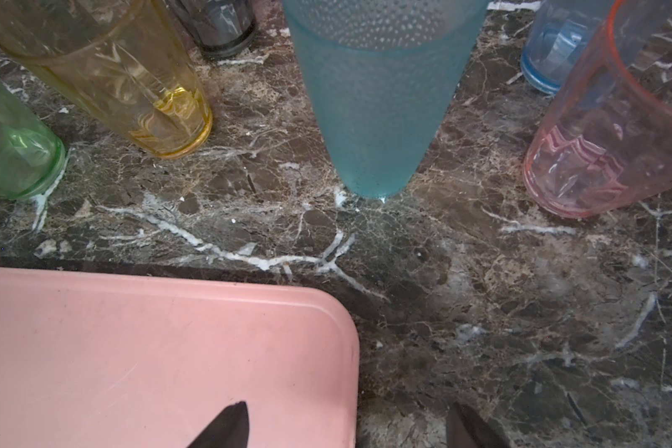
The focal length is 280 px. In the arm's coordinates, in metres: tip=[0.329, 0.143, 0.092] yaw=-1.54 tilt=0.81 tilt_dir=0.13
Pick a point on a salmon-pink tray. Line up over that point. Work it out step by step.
Salmon-pink tray: at (96, 368)
Going straight down, the gripper lands at: (354, 397)
Error right in the picture ≈ -0.169 m
Error up in the picture ≈ 0.016 m
Picture right, in the arm's axes = (cos(yaw), sin(yaw)) = (cos(-1.54), sin(-1.54)) = (0.031, -1.000)
Picture up, in the arm's axes = (-sin(yaw), cos(yaw)) = (1.000, 0.031)
Move = error right · picture right + error up · picture up = -0.169 · (0.031, -1.000) + 0.016 · (1.000, 0.031) = (0.011, 0.169) m
Target = tip + move = (0.329, 0.143) + (0.011, 0.169) = (0.340, 0.312) m
Distance to move = √(0.011² + 0.169²) = 0.169 m
Lined up already (within 0.02 m)? 0.169 ≥ 0.02, so no
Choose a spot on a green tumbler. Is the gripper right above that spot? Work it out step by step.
Green tumbler: at (21, 148)
Going straight down, the gripper lands at: (354, 397)
Error right in the picture ≈ -0.237 m
Error up in the picture ≈ 0.157 m
Picture right, in the arm's axes = (cos(yaw), sin(yaw)) = (cos(-1.54), sin(-1.54)) = (0.031, -1.000)
Picture up, in the arm's axes = (-sin(yaw), cos(yaw)) = (1.000, 0.031)
Move = error right · picture right + error up · picture up = -0.237 · (0.031, -1.000) + 0.157 · (1.000, 0.031) = (0.150, 0.242) m
Target = tip + move = (0.329, 0.143) + (0.150, 0.242) = (0.479, 0.385) m
Distance to move = √(0.150² + 0.242²) = 0.285 m
Lined up (within 0.02 m)? 0.285 ≥ 0.02, so no
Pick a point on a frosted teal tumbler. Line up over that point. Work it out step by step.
Frosted teal tumbler: at (383, 54)
Going straight down, the gripper lands at: (354, 397)
Error right in the picture ≈ 0.018 m
Error up in the picture ≈ 0.107 m
Picture right, in the arm's axes = (cos(yaw), sin(yaw)) = (cos(-1.54), sin(-1.54)) = (0.031, -1.000)
Picture up, in the arm's axes = (-sin(yaw), cos(yaw)) = (1.000, 0.031)
Move = error right · picture right + error up · picture up = 0.018 · (0.031, -1.000) + 0.107 · (1.000, 0.031) = (0.108, -0.015) m
Target = tip + move = (0.329, 0.143) + (0.108, -0.015) = (0.437, 0.128) m
Distance to move = √(0.108² + (-0.015)²) = 0.109 m
Lined up already (within 0.02 m)? 0.109 ≥ 0.02, so no
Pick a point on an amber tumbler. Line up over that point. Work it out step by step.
Amber tumbler: at (104, 49)
Going straight down, the gripper lands at: (354, 397)
Error right in the picture ≈ -0.118 m
Error up in the picture ≈ 0.159 m
Picture right, in the arm's axes = (cos(yaw), sin(yaw)) = (cos(-1.54), sin(-1.54)) = (0.031, -1.000)
Picture up, in the arm's axes = (-sin(yaw), cos(yaw)) = (1.000, 0.031)
Move = error right · picture right + error up · picture up = -0.118 · (0.031, -1.000) + 0.159 · (1.000, 0.031) = (0.155, 0.123) m
Target = tip + move = (0.329, 0.143) + (0.155, 0.123) = (0.484, 0.266) m
Distance to move = √(0.155² + 0.123²) = 0.198 m
Lined up already (within 0.02 m)? 0.198 ≥ 0.02, so no
